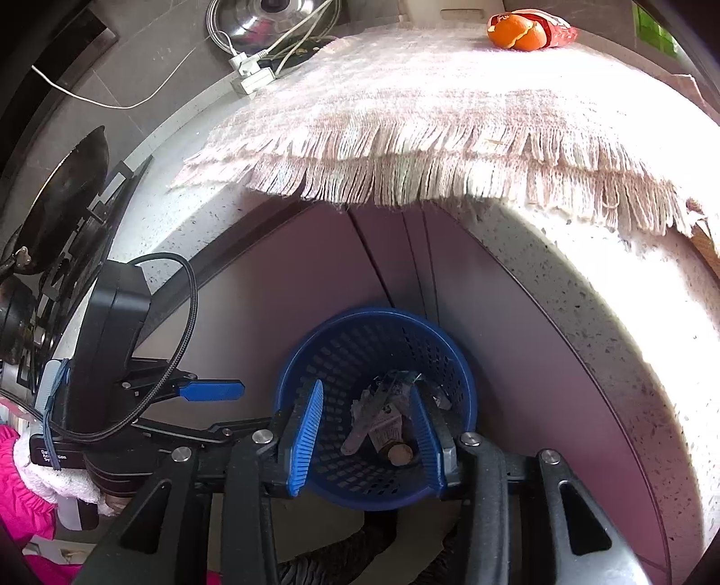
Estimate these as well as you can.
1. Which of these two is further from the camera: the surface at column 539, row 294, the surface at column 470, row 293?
the surface at column 470, row 293
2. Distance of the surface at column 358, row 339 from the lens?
roughly 408 millimetres
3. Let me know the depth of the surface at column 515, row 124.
roughly 90 millimetres
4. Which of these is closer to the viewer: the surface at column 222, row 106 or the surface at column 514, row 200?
the surface at column 514, row 200
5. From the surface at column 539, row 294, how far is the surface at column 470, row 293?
roughly 147 millimetres
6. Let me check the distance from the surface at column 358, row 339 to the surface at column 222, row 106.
roughly 485 millimetres
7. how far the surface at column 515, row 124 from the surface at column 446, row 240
roughly 132 millimetres
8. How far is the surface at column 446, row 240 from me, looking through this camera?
roughly 220 millimetres
